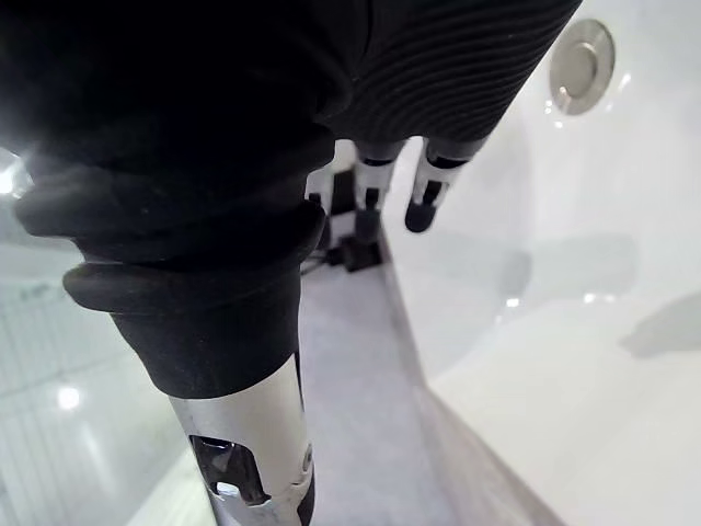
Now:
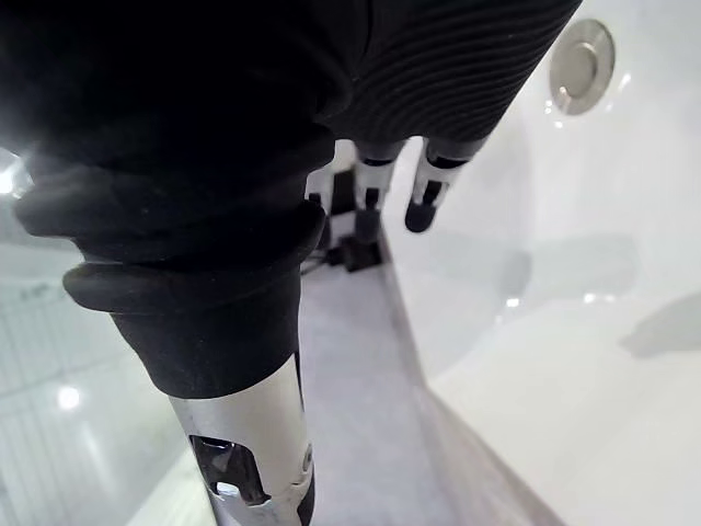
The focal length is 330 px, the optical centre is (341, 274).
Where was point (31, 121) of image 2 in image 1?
on the gripper
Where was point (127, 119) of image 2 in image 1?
on the gripper
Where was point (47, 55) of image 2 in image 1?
on the gripper
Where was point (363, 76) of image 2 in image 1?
on the gripper
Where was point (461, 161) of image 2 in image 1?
on the gripper
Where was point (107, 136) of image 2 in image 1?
on the gripper
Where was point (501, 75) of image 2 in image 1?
on the gripper
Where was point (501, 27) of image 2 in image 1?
on the gripper
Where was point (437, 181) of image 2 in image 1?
on the gripper
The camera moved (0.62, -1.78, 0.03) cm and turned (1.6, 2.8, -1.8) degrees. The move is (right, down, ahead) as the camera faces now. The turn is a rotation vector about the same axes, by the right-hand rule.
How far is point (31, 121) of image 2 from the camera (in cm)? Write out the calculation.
Match in image 1: it moves with the camera, so can't triangulate
Estimated depth ≈ 3.8 cm
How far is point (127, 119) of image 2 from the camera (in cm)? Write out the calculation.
Match in image 1: it moves with the camera, so can't triangulate
Estimated depth ≈ 3.8 cm
